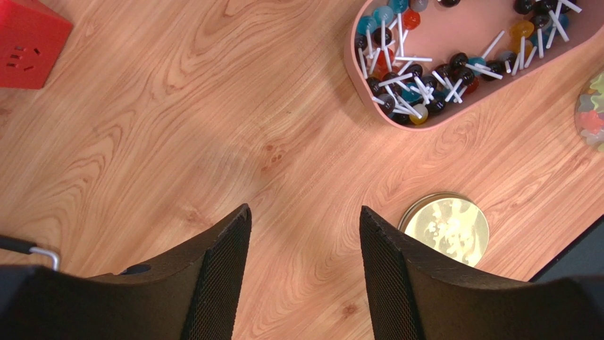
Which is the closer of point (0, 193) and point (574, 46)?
point (574, 46)

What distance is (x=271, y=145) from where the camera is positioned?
26.3cm

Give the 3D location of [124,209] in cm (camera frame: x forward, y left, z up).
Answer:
(26.8, 16.0, -3.3)

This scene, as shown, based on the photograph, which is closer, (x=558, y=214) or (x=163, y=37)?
(x=163, y=37)

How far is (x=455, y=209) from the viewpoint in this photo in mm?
273

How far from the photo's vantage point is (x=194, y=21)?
23.9 centimetres

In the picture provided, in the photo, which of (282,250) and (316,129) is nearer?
(316,129)

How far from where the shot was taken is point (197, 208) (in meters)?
0.27

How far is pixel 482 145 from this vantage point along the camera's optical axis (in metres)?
0.27

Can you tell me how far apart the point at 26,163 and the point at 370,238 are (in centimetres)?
29.5

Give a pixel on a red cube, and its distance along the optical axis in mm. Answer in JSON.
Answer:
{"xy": [29, 39], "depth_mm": 205}

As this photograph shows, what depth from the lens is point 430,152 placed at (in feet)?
0.89

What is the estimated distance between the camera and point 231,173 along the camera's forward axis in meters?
0.27

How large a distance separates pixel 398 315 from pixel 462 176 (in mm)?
229

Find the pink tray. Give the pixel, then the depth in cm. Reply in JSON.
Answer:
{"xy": [354, 63], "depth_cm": 22.3}

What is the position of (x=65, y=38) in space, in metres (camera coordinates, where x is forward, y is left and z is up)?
(0.233, 0.185, 0.103)

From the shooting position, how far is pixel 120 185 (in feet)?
0.86

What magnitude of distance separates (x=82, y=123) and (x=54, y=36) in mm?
65

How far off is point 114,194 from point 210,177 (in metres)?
0.09
